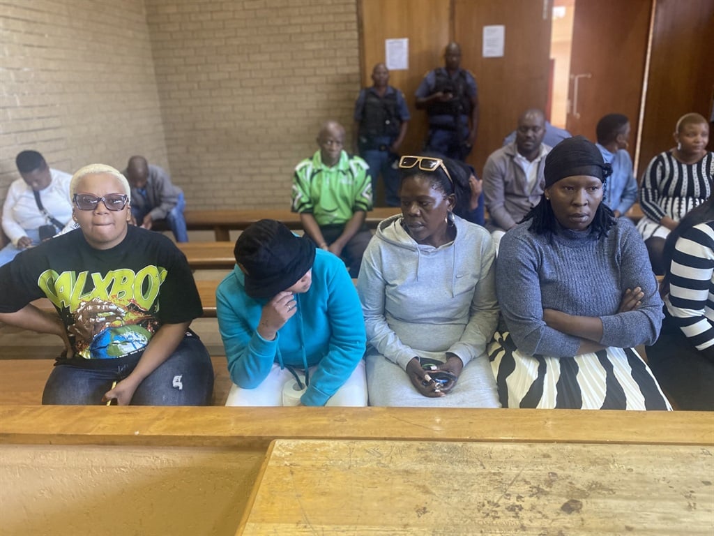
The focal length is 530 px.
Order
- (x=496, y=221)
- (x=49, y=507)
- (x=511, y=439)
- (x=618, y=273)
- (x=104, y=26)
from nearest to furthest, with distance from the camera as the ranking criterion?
(x=511, y=439) → (x=49, y=507) → (x=618, y=273) → (x=496, y=221) → (x=104, y=26)

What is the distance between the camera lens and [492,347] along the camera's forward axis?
201 centimetres

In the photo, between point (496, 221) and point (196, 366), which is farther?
point (496, 221)

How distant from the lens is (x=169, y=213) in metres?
4.75

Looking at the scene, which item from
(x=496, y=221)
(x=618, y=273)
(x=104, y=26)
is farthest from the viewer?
(x=104, y=26)

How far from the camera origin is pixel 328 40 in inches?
241

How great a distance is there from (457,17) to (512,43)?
0.68 metres

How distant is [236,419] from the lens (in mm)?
1297

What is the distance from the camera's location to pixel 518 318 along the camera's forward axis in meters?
1.80

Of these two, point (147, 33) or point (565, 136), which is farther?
point (147, 33)

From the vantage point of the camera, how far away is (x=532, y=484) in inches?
40.8

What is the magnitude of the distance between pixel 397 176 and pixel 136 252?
445cm

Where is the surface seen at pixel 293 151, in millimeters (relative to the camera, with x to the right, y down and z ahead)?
(-771, -1427, 6531)

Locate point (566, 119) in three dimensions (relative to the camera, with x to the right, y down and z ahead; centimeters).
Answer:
(286, -202, 730)

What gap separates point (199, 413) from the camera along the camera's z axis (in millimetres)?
1341

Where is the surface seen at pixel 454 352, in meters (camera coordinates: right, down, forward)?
(0.35, 0.30, 1.91)

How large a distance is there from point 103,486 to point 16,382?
3.83 ft

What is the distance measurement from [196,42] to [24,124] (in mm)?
2599

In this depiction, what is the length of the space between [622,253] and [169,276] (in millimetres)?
1575

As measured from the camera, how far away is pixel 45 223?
3984 mm

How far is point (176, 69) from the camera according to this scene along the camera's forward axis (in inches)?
253

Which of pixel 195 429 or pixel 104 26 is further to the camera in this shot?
pixel 104 26

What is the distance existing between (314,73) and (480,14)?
1958mm
